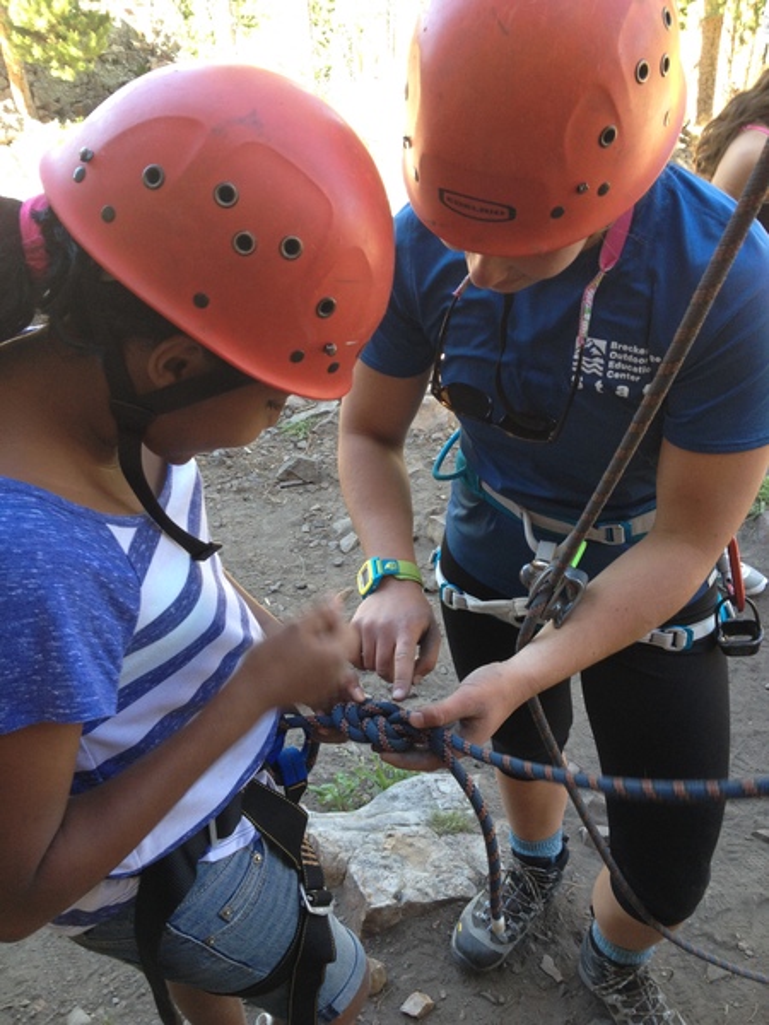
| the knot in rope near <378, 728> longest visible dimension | 16 cm. |
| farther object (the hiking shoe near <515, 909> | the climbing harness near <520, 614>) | The hiking shoe. |
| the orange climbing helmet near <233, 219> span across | 21 cm. |
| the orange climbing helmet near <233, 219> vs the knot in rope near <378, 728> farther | The knot in rope. |
